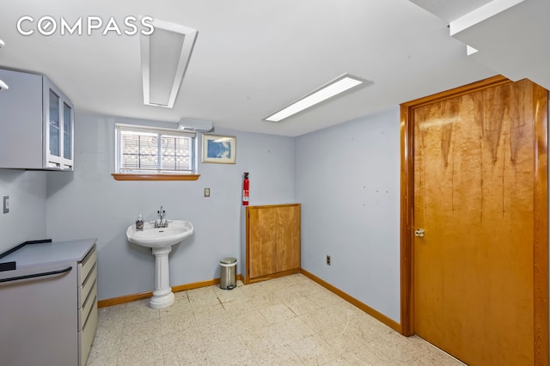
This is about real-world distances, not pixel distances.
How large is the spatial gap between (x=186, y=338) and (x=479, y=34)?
2.87 m

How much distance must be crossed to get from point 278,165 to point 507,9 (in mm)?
3329

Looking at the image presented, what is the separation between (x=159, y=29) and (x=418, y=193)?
2.38 m

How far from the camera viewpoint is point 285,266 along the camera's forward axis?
3.82 meters

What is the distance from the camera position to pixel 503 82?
69.1 inches

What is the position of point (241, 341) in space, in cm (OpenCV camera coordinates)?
(-30, 145, 230)

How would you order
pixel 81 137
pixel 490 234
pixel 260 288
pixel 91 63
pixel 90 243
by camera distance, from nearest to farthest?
pixel 91 63
pixel 490 234
pixel 90 243
pixel 81 137
pixel 260 288

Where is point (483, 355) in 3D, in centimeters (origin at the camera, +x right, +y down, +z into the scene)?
(159, 131, 191)

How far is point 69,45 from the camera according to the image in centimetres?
137

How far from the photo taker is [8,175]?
1921mm

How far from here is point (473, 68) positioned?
5.34 feet

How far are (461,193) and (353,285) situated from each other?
62.2 inches

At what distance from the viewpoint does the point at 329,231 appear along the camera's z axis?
3.38 m

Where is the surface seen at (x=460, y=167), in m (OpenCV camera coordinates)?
(1.51, -0.13, 2.05)

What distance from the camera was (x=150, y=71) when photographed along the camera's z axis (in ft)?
5.59

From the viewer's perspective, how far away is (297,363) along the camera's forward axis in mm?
2023

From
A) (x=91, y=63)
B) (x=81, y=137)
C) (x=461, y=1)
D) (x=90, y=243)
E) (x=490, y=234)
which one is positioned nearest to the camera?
(x=461, y=1)

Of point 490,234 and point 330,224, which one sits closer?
point 490,234

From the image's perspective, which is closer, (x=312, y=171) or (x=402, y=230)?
(x=402, y=230)

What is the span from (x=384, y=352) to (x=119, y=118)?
363 cm

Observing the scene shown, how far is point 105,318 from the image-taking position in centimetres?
265

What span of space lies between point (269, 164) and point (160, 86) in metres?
2.15

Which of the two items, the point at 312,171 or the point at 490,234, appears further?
the point at 312,171
